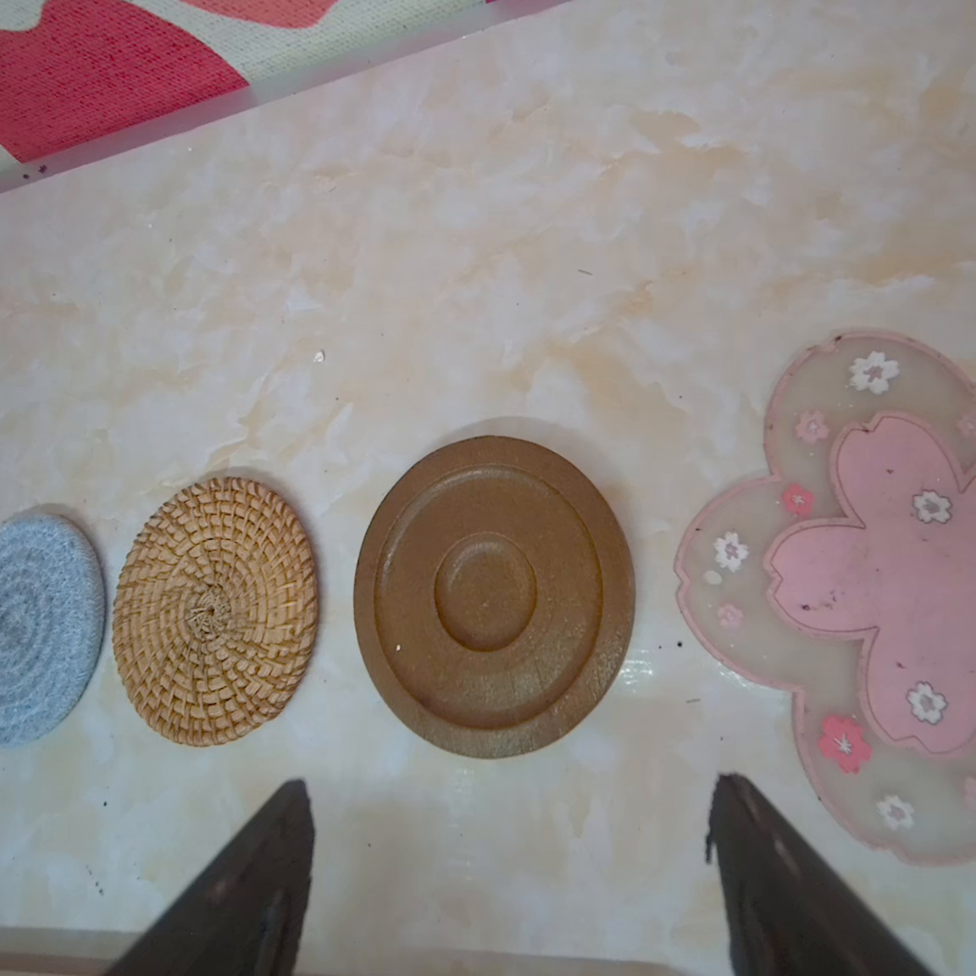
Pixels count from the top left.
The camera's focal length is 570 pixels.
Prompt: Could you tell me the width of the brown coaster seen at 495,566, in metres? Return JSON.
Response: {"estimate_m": 0.108}

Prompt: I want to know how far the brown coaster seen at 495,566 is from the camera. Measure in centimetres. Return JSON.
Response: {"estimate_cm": 21.5}

